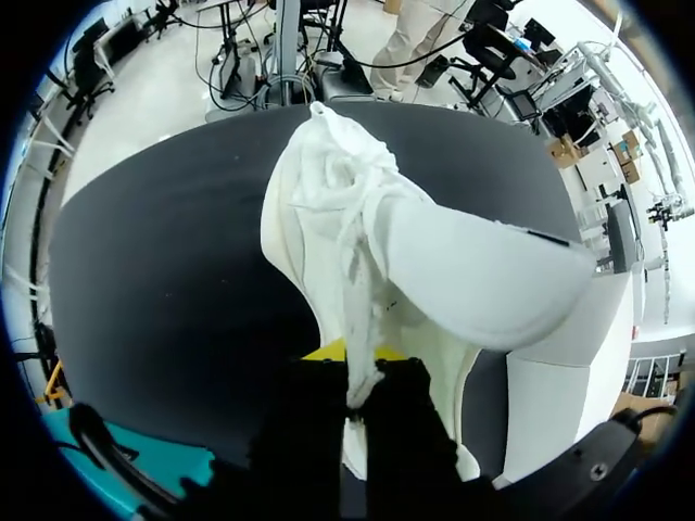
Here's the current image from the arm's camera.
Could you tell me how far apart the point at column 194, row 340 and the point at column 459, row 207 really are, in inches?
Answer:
My estimate is 13.8 inches.
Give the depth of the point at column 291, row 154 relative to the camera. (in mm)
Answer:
Looks like 144 millimetres.
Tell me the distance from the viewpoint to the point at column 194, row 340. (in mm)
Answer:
About 184 millimetres.
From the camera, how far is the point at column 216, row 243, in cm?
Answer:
The camera is 20.8 centimetres from the point at column 216, row 243.
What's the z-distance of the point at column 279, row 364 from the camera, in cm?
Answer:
Approximately 19.7 centimetres.
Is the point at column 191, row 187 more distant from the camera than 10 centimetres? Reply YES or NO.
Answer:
YES.
